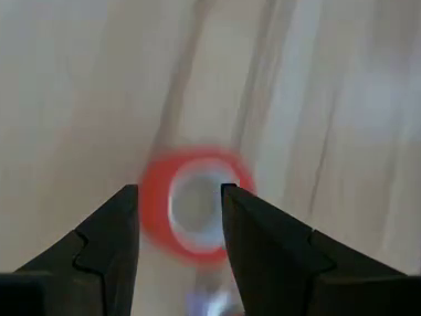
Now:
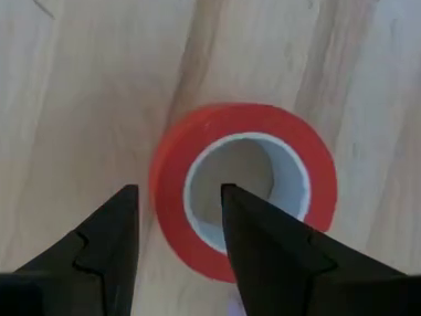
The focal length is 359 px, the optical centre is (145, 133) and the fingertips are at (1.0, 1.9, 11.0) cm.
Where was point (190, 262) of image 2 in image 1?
[171, 256]
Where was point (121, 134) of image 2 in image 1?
[119, 167]
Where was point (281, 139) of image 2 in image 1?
[225, 170]
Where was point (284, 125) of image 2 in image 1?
[226, 161]
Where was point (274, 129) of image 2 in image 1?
[221, 165]
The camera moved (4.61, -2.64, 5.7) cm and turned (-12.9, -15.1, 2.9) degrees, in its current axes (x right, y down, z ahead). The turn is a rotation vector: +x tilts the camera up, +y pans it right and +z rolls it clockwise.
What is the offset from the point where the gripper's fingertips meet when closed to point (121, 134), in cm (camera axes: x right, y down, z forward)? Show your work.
In image 1: (119, 167)
Lens distortion: small
Without the rotation = (119, 167) rotated by (12.9, 15.1, -2.9) degrees = (215, 84)
Shift in x = 215 - 121 = 94 px
Pixels from centre = 215 - 145 = 70 px
Depth = (focal length × move right - pixels from centre × move ahead) / shift = (359 × 4.61 - 70 × 5.7) / 94 = (1654.99 - 399) / 94 = 1255.99 / 94 = 13.4 cm
Right of the camera = (x - centre x) × depth / focal length = (121 - 145) × 13.4 / 359 = -0.9 cm
Down from the camera = (y - centre y) × depth / focal length = (134 - 133) × 13.4 / 359 = 0.0 cm
From the fingertips = (right, down, depth) - fingertips = (-0.9, 0.0, 13.4) - (1.0, 1.9, 11.0) = (-1.9, -1.9, 2.4) cm
If I closed now, would that point be between the fingertips? no
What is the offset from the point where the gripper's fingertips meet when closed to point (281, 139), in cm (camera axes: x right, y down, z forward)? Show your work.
In image 1: (225, 170)
Lens distortion: small
Without the rotation = (225, 170) rotated by (12.9, 15.1, -2.9) degrees = (334, 81)
Shift in y = 81 - 139 = -58 px
Pixels from centre = 81 - 133 = -52 px
Depth = (focal length × move down - pixels from centre × move ahead) / shift = (359 × (-2.64) - (-52) × 5.7) / (-58) = (-947.76 - (-296.4)) / (-58) = -651.36 / (-58) = 11.2 cm
Right of the camera = (x - centre x) × depth / focal length = (281 - 145) × 11.2 / 359 = 4.2 cm
Down from the camera = (y - centre y) × depth / focal length = (139 - 133) × 11.2 / 359 = 0.2 cm
From the fingertips = (right, down, depth) - fingertips = (4.2, 0.2, 11.2) - (1.0, 1.9, 11.0) = (3.2, -1.7, 0.2) cm
If I closed now, would that point be between the fingertips? maybe
